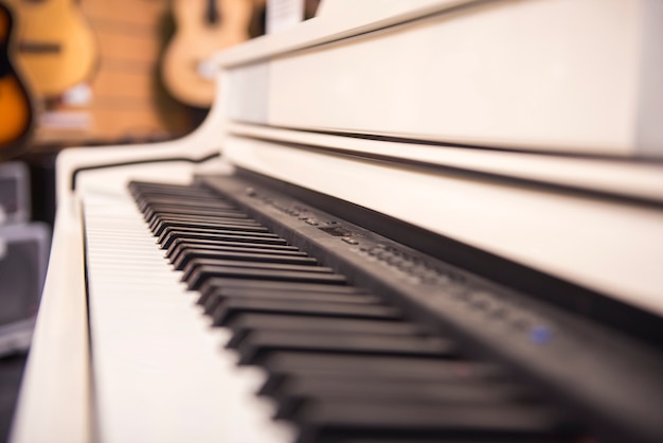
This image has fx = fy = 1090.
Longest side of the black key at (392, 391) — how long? Roughly 0.090 meters
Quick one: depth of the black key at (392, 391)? Roughly 0.377 meters
